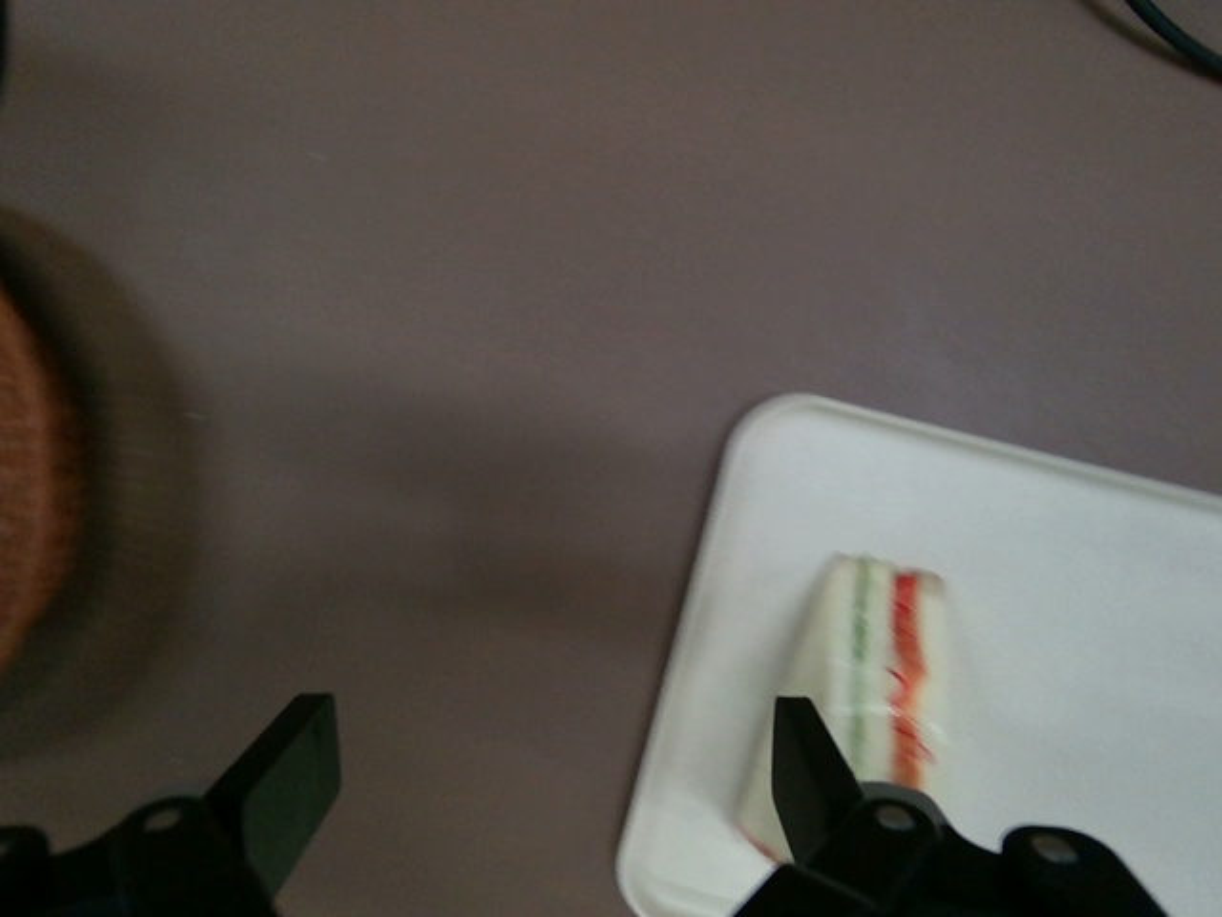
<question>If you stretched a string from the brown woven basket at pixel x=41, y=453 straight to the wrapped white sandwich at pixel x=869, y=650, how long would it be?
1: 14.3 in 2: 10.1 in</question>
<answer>1</answer>
